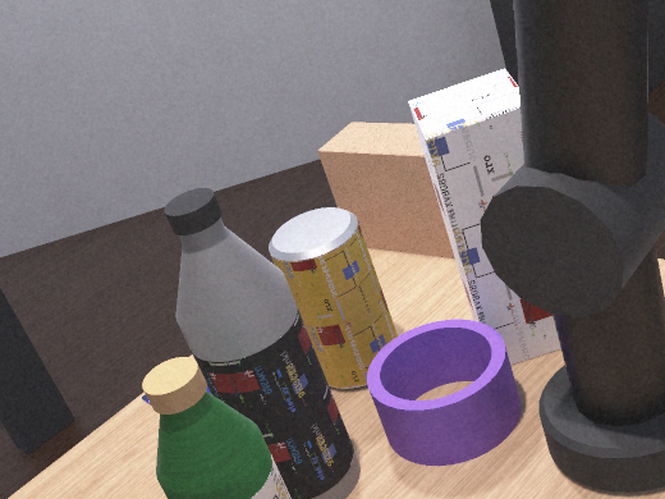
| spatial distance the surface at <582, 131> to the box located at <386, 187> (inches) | 15.3 |
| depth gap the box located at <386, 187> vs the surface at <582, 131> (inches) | 15.0 |
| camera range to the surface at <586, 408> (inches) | 24.7 |
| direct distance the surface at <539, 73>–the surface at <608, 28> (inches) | 1.6 |
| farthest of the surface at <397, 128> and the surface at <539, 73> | surface at <397, 128> |
